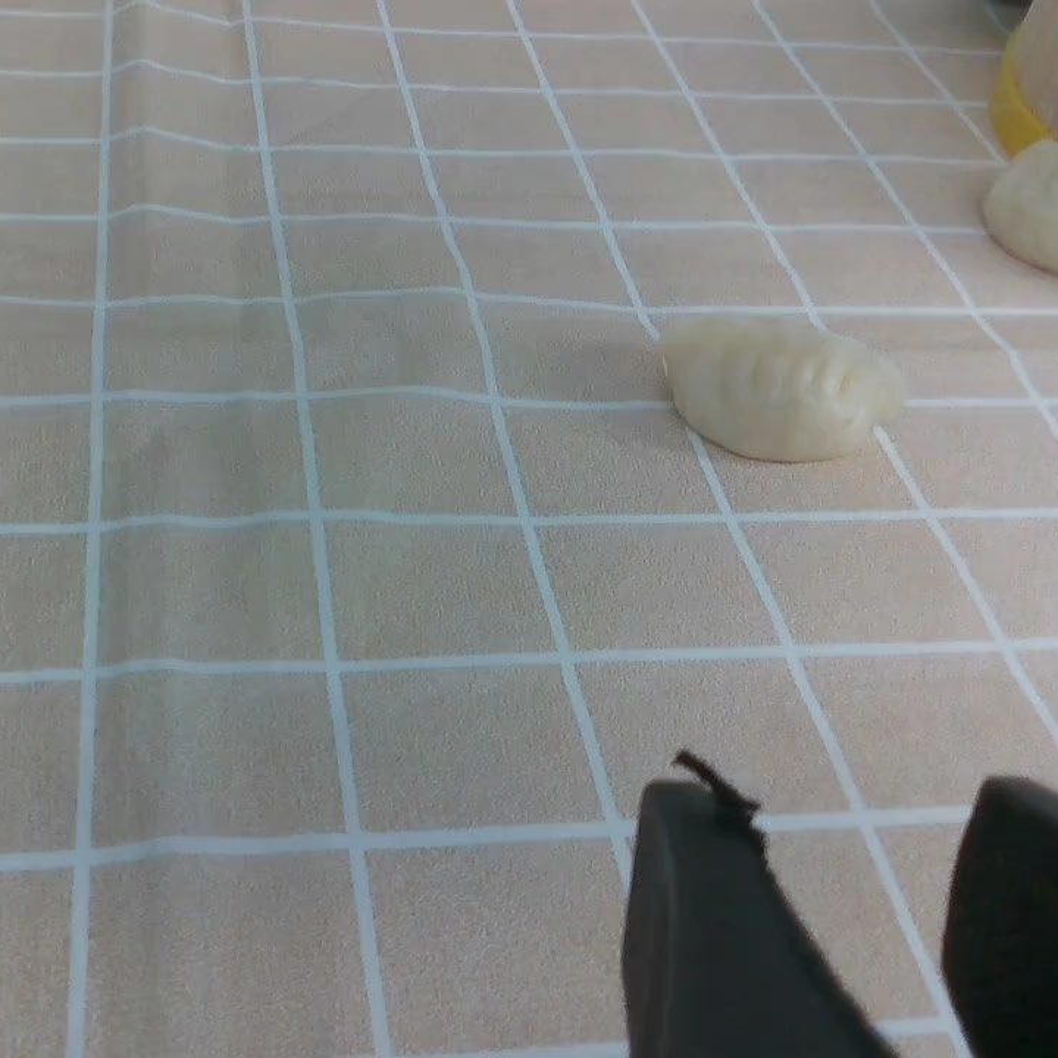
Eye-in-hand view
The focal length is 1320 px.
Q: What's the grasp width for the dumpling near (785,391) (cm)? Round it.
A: 6cm
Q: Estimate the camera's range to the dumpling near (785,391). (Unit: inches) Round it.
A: 13in
